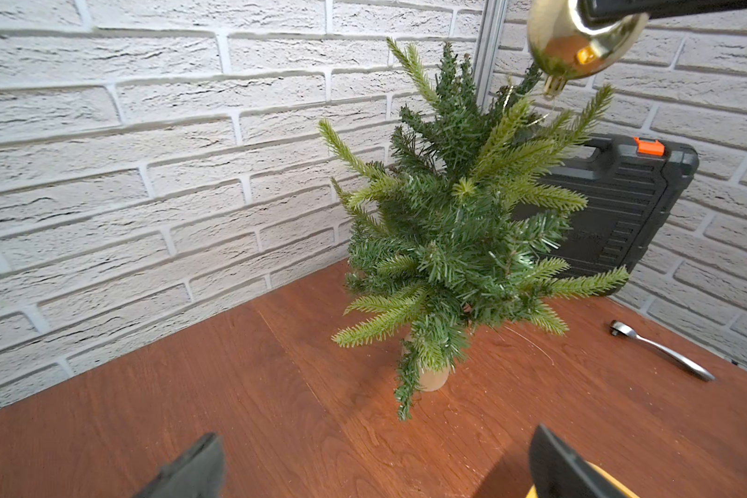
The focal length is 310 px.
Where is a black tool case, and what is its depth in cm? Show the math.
Location: (634, 175)
Endpoints: (615, 135), (630, 270)
Apparent span = sqrt((630 - 615)^2 + (270 - 135)^2) = 136 px
True span: about 24.8 cm
Depth = focal length * true span / apparent span = 310 * 24.8 / 136 = 56.5 cm
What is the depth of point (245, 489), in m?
0.357
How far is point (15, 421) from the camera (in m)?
0.404
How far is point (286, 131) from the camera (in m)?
0.528
